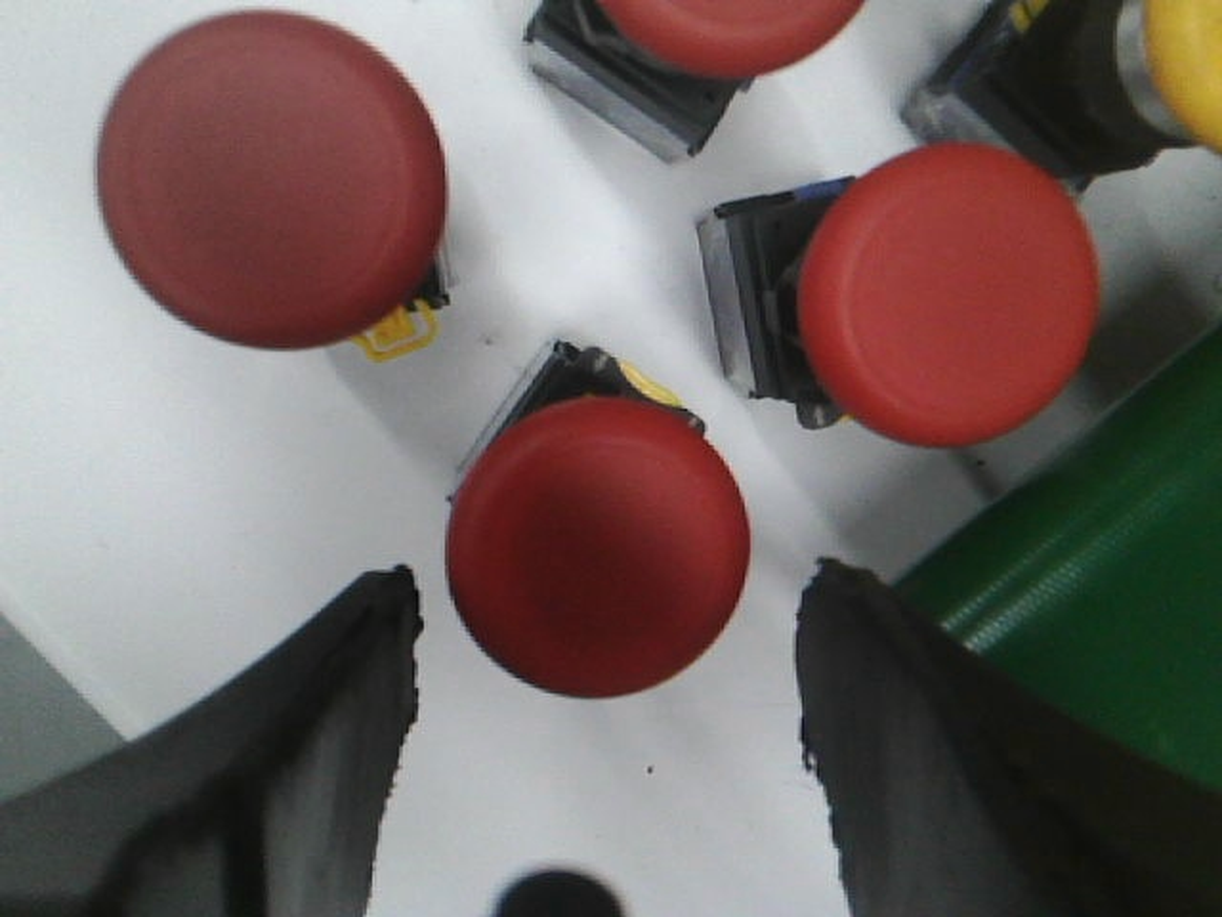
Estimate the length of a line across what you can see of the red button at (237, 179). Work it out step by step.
True span ≈ 3.7 cm
Edges: (100, 179), (443, 179)
Apparent span = 443 − 100 = 343 px
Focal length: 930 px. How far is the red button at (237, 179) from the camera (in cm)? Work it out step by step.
Depth = focal length × true span / apparent span = 930 × 3.7 / 343 = 10.0 cm
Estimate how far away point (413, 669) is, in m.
0.13
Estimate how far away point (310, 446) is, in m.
0.18
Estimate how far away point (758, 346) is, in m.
0.16
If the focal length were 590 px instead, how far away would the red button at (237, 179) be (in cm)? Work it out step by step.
Depth = focal length × true span / apparent span = 590 × 3.7 / 343 = 6.4 cm
